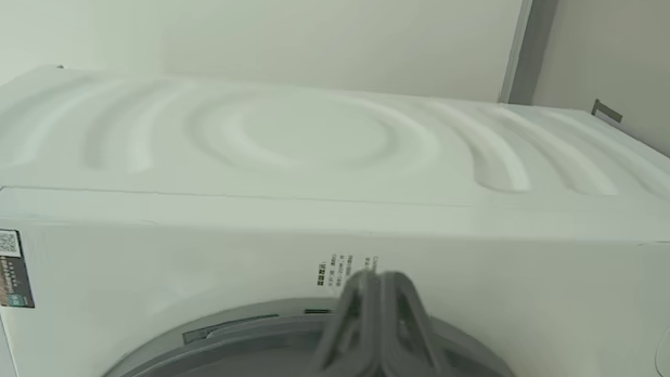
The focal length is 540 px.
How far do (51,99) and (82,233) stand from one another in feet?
0.926

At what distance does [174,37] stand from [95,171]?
0.476 meters

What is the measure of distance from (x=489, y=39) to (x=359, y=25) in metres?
0.215

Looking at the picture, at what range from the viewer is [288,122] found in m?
0.567

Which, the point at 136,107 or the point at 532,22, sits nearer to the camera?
the point at 136,107

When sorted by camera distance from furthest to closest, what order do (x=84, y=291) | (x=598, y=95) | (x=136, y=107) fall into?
1. (x=598, y=95)
2. (x=136, y=107)
3. (x=84, y=291)

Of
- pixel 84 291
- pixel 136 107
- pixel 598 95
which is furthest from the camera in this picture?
pixel 598 95

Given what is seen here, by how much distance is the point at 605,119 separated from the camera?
0.750 metres

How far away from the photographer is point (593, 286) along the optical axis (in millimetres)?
405

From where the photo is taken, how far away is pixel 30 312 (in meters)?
0.366

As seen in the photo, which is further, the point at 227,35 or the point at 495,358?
the point at 227,35

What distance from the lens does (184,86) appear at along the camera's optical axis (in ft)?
2.140

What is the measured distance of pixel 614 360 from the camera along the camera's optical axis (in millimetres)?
436

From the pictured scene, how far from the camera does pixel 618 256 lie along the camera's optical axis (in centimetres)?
39.8

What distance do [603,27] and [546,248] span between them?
1.748 feet

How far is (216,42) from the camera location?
0.846 meters

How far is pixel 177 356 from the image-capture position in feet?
1.189

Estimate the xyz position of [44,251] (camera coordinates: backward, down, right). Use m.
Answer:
(-0.351, 0.042, -0.189)

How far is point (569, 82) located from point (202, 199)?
2.238 ft

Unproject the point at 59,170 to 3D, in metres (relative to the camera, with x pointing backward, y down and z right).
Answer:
(-0.412, -0.013, -0.208)

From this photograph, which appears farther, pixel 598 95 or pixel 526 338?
pixel 598 95

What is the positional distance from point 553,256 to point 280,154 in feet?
0.807

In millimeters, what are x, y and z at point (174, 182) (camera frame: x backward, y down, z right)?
(-413, -4, -123)
